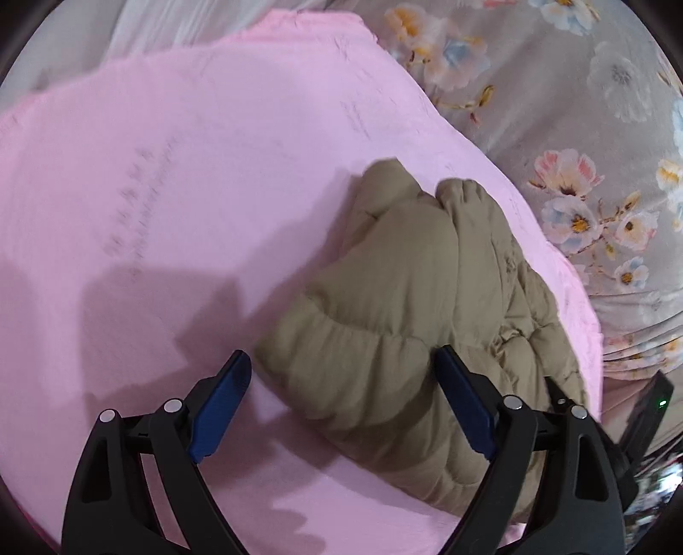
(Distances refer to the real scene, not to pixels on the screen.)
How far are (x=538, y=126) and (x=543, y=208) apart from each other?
257mm

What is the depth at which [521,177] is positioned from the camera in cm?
57.2

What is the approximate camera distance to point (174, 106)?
14.1 centimetres

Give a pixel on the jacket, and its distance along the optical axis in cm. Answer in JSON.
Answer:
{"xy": [418, 299], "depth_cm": 11.1}

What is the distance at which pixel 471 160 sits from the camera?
19.90 inches

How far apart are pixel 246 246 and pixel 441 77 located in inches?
27.06

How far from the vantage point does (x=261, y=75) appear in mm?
228

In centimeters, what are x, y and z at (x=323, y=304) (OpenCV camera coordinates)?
(-0.7, 1.1, 10.7)

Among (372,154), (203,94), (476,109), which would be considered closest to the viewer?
(203,94)

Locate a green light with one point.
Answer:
[663, 403]

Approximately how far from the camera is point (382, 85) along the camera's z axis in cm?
36.7

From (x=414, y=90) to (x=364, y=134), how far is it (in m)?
0.32

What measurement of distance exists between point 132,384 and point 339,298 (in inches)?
3.72

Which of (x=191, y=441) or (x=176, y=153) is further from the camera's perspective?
(x=176, y=153)

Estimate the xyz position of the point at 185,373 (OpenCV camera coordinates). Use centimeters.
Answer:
(-6.3, 3.8, 8.8)

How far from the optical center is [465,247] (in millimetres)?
139

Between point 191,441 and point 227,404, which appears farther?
point 227,404

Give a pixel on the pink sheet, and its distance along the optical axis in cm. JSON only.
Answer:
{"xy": [171, 171], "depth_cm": 12.1}

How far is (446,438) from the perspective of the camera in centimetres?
9.7

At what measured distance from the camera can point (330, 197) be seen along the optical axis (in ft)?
0.61
